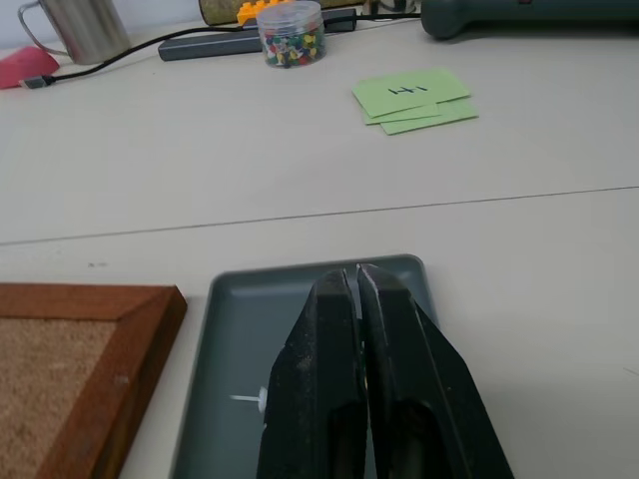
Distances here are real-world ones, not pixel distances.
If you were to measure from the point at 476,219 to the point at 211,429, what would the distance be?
0.504 ft

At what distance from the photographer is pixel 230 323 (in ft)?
0.55

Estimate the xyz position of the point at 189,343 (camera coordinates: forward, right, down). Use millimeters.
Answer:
(168, -53, 44)

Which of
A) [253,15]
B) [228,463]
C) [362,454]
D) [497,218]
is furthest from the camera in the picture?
[253,15]

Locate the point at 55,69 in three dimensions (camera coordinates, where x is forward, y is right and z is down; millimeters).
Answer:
(469, -310, -206)

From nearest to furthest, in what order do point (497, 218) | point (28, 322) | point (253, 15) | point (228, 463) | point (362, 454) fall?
point (362, 454) < point (228, 463) < point (28, 322) < point (497, 218) < point (253, 15)

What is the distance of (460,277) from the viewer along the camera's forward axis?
172 mm

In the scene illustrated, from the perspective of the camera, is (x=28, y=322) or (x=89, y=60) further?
(x=89, y=60)

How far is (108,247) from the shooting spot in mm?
219

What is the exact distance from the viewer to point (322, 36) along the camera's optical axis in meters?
0.38

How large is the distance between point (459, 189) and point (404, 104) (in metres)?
0.10

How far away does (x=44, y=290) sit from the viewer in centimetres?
17.8

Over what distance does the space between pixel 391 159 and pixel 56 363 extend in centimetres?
20.4

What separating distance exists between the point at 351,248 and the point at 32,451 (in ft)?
0.48

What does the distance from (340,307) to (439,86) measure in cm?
28.3

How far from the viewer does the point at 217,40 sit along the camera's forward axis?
41.9 centimetres

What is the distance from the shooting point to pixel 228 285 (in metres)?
0.18

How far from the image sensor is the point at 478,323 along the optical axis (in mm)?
154

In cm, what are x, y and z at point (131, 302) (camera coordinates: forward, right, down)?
(16.7, -7.7, 2.6)

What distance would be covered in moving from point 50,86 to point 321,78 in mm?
319

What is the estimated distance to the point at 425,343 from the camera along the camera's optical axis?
0.07m

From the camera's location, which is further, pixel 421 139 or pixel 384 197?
pixel 421 139

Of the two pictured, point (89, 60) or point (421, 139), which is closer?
point (421, 139)
